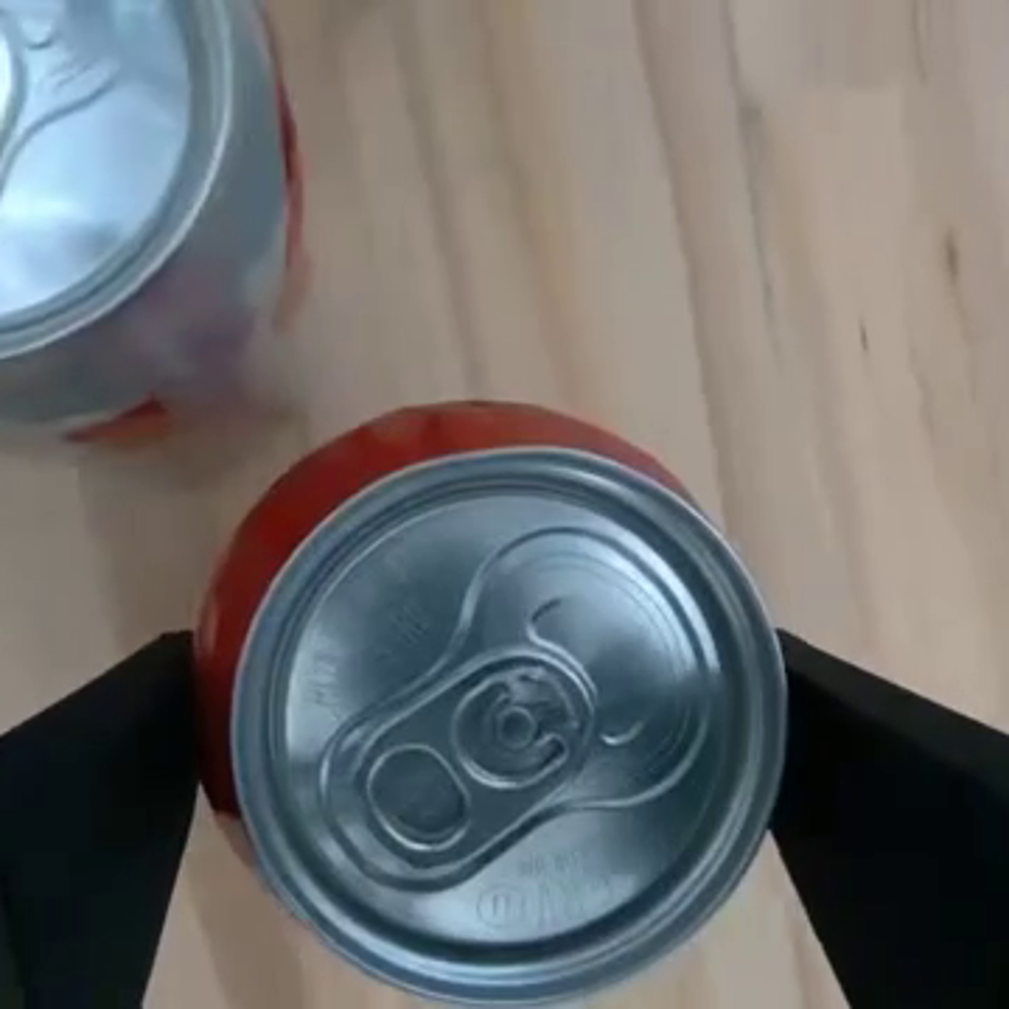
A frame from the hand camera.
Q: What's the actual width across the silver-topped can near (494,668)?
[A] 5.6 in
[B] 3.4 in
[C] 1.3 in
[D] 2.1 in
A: D
